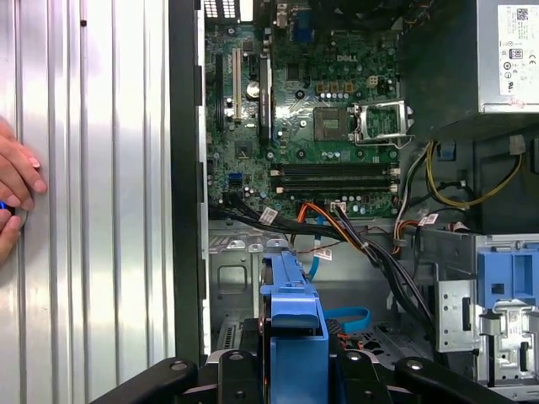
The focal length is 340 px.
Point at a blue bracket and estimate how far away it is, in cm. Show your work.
Pixel: (298, 355)
Edges: (272, 330), (325, 325)
Size in pixels = √((325 − 272)² + (330 − 325)²) = 53 px
Physical size ≈ 2.1 cm
Depth = focal length × physical size / size in pixels = 340 × 2.1 / 53 = 13.5 cm
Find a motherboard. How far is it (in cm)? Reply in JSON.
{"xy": [296, 93], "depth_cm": 42.1}
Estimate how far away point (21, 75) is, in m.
0.42
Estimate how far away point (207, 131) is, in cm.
41.5
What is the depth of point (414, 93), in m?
0.40
